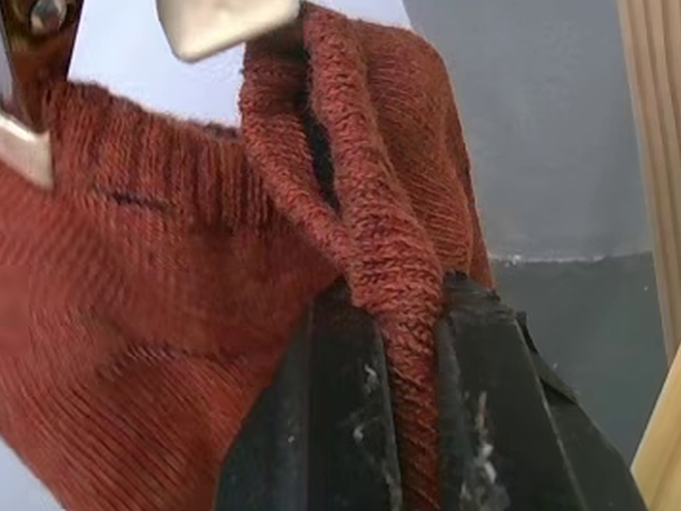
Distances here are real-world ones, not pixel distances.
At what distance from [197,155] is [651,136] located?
37.6 cm

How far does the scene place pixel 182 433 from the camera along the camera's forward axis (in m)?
0.110

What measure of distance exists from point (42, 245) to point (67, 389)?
0.068 feet

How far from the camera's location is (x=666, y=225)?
45.7 cm

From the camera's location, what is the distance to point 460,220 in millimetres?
100

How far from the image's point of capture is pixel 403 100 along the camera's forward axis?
0.104m

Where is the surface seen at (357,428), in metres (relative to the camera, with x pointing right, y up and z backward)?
(0.001, -0.015, -0.066)

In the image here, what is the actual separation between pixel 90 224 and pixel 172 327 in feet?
0.060

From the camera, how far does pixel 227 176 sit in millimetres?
103

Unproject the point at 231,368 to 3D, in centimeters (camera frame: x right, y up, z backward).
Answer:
(-1.6, -1.6, -11.0)

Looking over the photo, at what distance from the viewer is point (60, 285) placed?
104 mm

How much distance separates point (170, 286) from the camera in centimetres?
10.4

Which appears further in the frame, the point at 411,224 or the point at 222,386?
the point at 222,386

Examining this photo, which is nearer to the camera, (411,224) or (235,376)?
(411,224)

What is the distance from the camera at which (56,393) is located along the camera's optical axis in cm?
10.5

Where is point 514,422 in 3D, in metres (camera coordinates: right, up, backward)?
(0.015, -0.014, -0.066)

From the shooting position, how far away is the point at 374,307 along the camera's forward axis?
77mm

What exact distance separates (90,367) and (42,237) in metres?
0.019

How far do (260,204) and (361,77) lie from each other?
22 millimetres

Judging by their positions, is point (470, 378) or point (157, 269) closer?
point (470, 378)
